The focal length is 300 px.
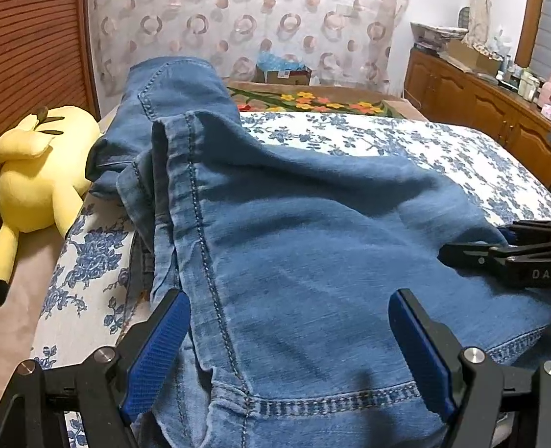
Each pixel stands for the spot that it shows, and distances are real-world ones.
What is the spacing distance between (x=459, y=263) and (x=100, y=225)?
0.962 feet

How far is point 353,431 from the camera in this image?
9.6cm

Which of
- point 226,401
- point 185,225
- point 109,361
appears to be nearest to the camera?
point 109,361

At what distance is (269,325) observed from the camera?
0.410 ft

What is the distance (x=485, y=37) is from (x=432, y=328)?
2358mm

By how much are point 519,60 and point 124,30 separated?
2623 millimetres

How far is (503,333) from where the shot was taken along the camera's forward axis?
0.127 m

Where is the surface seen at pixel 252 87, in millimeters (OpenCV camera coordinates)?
(-113, -638, 1330)

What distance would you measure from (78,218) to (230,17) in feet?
6.334

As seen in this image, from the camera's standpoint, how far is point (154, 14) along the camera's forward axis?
1.529m

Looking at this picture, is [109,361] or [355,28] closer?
[109,361]

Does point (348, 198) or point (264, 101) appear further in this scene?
point (264, 101)

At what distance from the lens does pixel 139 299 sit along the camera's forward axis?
0.629ft

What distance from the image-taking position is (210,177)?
0.520ft

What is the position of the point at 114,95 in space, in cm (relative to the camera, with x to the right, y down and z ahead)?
(-118.7, -92.1, 185.5)

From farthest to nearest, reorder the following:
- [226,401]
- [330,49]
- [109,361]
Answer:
[330,49] → [226,401] → [109,361]

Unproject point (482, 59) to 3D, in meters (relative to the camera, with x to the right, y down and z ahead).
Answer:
(1.233, -0.991, 1.315)

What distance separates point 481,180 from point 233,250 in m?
0.385

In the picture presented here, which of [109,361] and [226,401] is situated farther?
[226,401]

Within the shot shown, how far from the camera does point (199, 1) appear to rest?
153.2cm

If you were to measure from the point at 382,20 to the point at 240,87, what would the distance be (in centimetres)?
128.2

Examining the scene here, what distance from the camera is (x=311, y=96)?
4.291ft

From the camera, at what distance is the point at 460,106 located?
1511 mm
